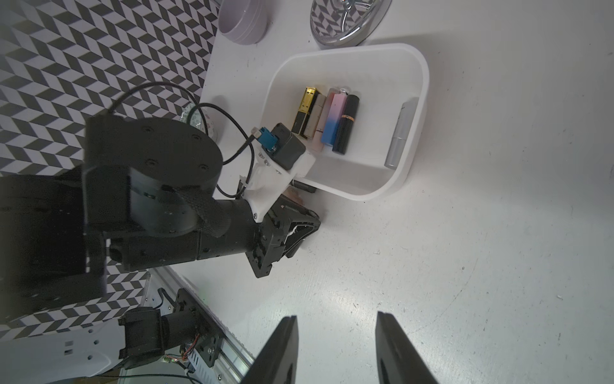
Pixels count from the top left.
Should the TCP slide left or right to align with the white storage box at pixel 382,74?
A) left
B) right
B

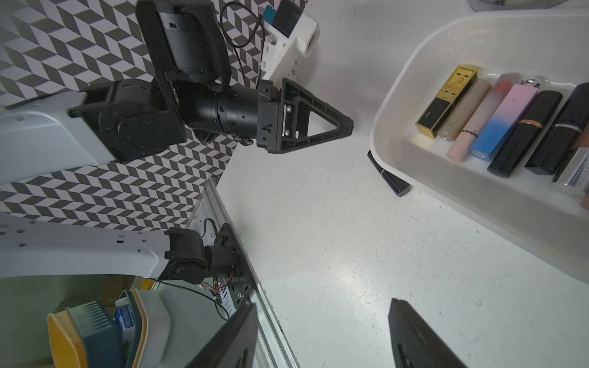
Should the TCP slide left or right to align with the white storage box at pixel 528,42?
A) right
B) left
A

